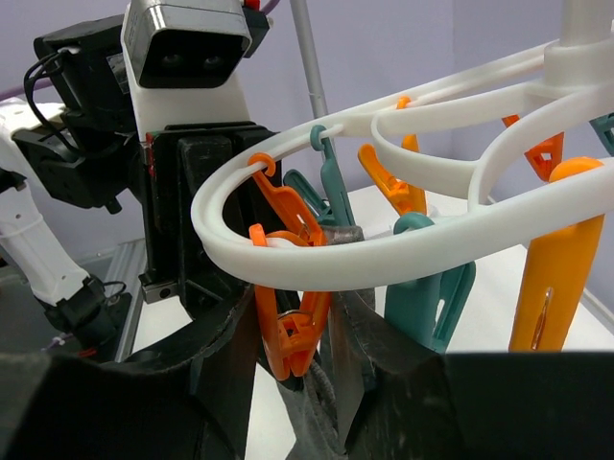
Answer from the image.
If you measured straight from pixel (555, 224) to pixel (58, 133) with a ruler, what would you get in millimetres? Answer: 312mm
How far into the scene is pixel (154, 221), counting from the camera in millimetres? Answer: 189mm
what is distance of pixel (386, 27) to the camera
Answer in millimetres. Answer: 708mm
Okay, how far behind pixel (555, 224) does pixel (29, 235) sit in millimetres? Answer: 414mm
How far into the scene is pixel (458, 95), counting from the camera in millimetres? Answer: 172mm
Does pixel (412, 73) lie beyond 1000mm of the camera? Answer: no
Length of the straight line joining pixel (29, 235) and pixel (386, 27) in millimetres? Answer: 682mm
